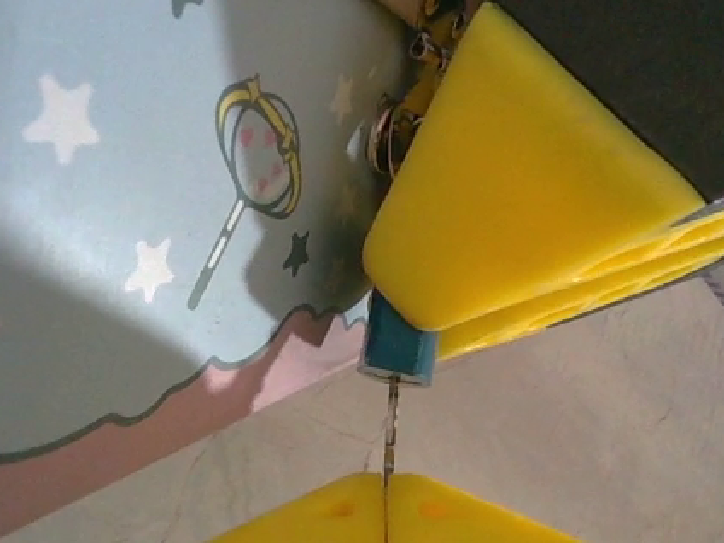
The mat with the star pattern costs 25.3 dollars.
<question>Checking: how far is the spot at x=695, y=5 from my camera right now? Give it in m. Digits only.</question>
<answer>0.074</answer>
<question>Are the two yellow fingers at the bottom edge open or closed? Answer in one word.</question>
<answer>Closed</answer>
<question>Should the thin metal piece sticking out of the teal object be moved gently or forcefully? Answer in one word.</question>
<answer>Gently</answer>
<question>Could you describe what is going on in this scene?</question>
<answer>A yellow gripper on the right holds a teal block-like object with a thin metal piece sticking out, and a second pair of yellow fingers at the bottom meets the end of that piece. Behind them, a pale blue mat with a pink border, stars and a wand drawing lies on a beige surface. Some metal rings can be seen near the top.</answer>
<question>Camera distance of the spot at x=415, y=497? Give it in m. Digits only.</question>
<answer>0.083</answer>
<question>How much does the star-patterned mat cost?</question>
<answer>The star-patterned mat costs 25.3 dollars.</answer>
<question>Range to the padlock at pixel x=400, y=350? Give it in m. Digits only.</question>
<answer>0.089</answer>
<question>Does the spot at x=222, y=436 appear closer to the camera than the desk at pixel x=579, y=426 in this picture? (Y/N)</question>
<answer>Y.</answer>
